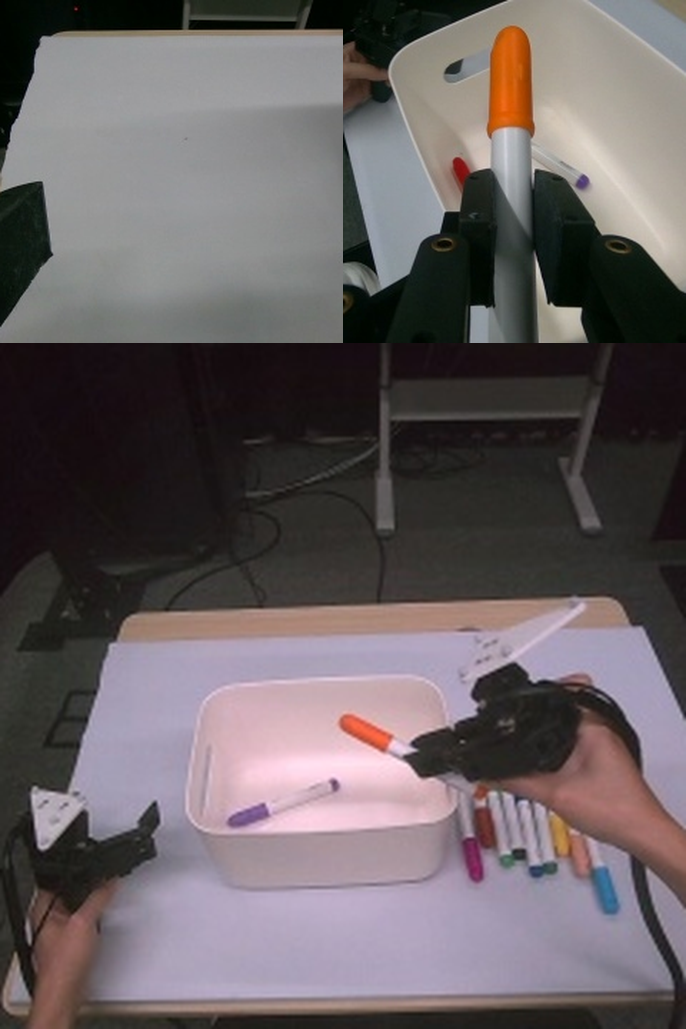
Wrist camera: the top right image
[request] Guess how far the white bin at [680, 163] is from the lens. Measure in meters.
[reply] Around 0.266 meters.
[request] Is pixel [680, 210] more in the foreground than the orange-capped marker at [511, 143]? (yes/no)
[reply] No.
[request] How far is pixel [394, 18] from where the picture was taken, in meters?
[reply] Around 0.367 meters.
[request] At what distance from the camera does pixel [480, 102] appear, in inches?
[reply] Around 13.9 inches.
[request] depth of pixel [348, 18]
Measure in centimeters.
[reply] Around 36.0 centimeters.
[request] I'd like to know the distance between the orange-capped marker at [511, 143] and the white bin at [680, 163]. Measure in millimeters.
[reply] Around 204 millimeters.
